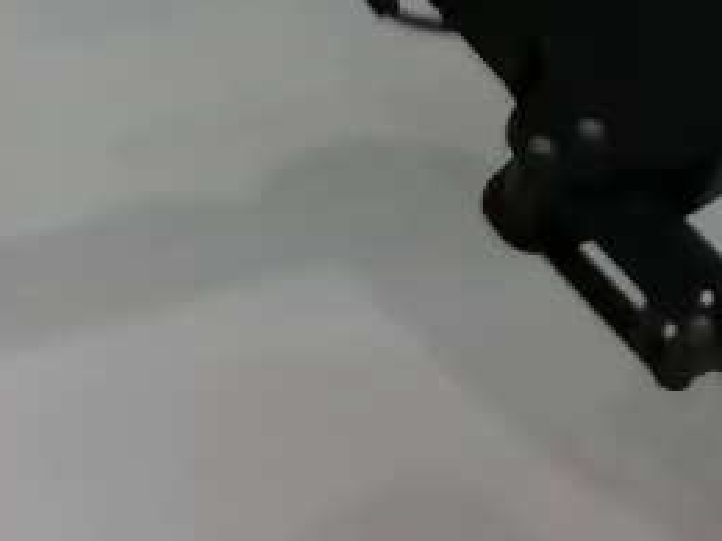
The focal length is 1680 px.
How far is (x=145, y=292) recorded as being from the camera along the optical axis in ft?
1.832

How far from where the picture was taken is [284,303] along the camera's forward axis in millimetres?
546

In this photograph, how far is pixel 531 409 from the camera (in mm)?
490

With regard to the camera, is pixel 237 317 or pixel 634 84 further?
pixel 237 317

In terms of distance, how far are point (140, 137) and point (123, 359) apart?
0.132 meters

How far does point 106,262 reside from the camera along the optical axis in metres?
0.575

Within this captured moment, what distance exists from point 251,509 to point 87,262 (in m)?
0.139

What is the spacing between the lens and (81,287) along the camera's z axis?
565 mm

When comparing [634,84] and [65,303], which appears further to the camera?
[65,303]

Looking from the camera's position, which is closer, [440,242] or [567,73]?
[567,73]

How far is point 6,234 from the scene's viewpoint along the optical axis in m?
0.596

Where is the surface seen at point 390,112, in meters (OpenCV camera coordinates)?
(0.011, -0.060, 0.635)

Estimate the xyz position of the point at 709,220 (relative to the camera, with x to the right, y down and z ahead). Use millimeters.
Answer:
(117, -16, 556)

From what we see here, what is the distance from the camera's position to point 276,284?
21.83 inches

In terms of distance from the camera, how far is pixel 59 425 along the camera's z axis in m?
0.510

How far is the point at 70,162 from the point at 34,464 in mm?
162

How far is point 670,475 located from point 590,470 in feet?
0.074

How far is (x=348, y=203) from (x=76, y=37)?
18.1 cm

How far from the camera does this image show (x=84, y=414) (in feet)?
1.681

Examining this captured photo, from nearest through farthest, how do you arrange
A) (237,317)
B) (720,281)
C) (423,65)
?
(720,281) < (237,317) < (423,65)

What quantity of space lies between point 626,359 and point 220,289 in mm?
137

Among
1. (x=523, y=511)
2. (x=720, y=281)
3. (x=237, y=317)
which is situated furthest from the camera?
(x=237, y=317)

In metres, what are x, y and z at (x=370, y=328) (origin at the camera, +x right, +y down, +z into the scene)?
(0.003, 0.018, 0.530)
